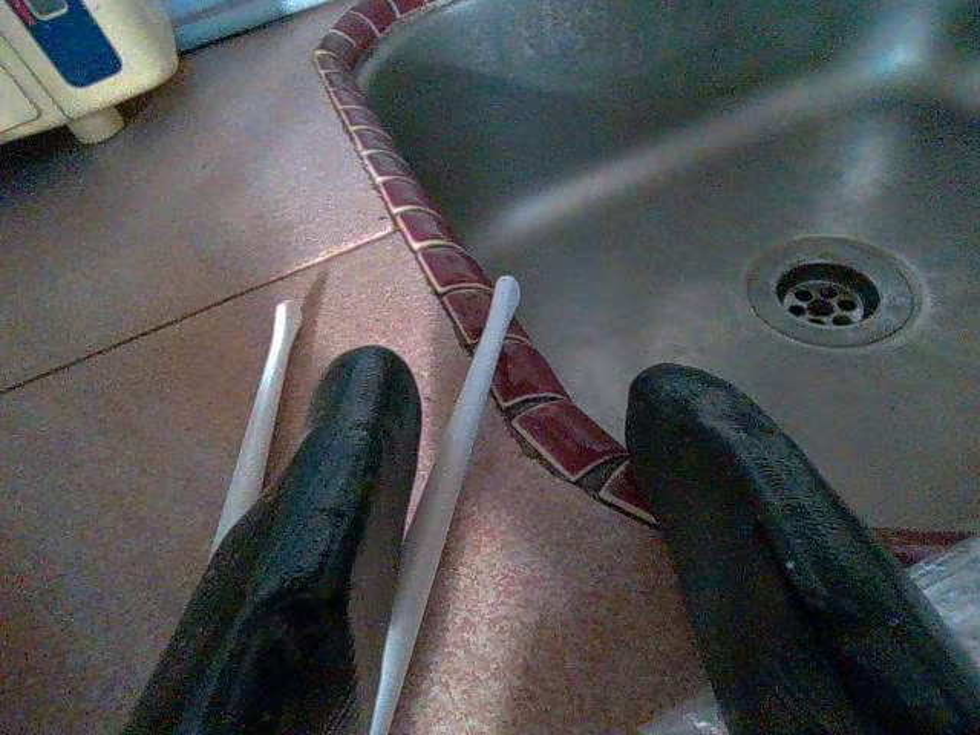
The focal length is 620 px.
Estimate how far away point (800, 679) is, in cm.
6.1
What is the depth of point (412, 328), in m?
0.141
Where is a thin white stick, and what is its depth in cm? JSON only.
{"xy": [423, 544], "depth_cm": 10.3}
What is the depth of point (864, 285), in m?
0.327
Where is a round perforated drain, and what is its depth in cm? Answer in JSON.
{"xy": [832, 291], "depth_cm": 33.0}
